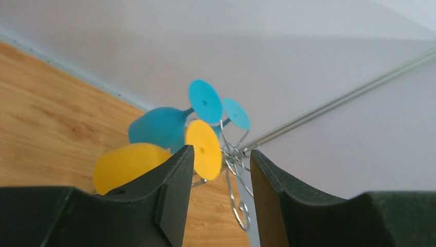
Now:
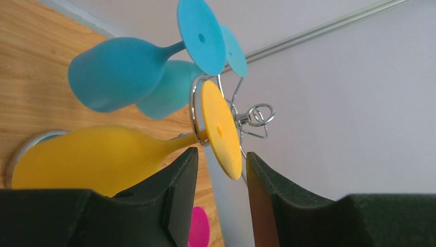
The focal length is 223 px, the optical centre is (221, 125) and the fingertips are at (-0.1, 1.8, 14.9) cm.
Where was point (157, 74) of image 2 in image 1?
[179, 128]
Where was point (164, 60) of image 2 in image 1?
[183, 118]
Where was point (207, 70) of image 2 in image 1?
[207, 120]
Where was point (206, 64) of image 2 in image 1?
[207, 117]
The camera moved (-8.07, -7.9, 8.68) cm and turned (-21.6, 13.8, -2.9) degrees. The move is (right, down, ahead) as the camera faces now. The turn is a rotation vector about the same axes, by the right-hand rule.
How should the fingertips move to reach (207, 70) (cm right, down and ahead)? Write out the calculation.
In image 1: (207, 120)
Lens distortion: small
Without the rotation = (207, 120) rotated by (21.6, -13.8, 2.9) degrees = (149, 26)
Shift in x = 149 - 207 = -58 px
Pixels from centre = 149 - 221 = -72 px
Depth = (focal length × move right - pixels from centre × move ahead) / shift = (223 × (-8.07) - (-72) × 8.68) / (-58) = (-1799.61 - (-624.96)) / (-58) = -1174.65 / (-58) = 20.3 cm
Right of the camera = (x - centre x) × depth / focal length = (207 - 221) × 20.3 / 223 = -1.3 cm
Down from the camera = (y - centre y) × depth / focal length = (70 - 125) × 20.3 / 223 = -5.0 cm
Offset = (right, down, depth) - fingertips = (-1.3, -5.0, 20.3) - (-0.1, 1.8, 14.9) = (-1.2, -6.8, 5.4) cm
Between the fingers? no
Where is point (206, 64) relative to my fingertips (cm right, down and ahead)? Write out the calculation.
In image 1: (207, 117)
Lens distortion: small
Without the rotation = (207, 117) rotated by (21.6, -13.8, 2.9) degrees = (149, 22)
Shift in x = 149 - 206 = -57 px
Pixels from centre = 149 - 221 = -72 px
Depth = (focal length × move right - pixels from centre × move ahead) / shift = (223 × (-8.07) - (-72) × 8.68) / (-57) = (-1799.61 - (-624.96)) / (-57) = -1174.65 / (-57) = 20.6 cm
Right of the camera = (x - centre x) × depth / focal length = (206 - 221) × 20.6 / 223 = -1.4 cm
Down from the camera = (y - centre y) × depth / focal length = (64 - 125) × 20.6 / 223 = -5.6 cm
Offset = (right, down, depth) - fingertips = (-1.4, -5.6, 20.6) - (-0.1, 1.8, 14.9) = (-1.3, -7.4, 5.7) cm
Between the fingers? no
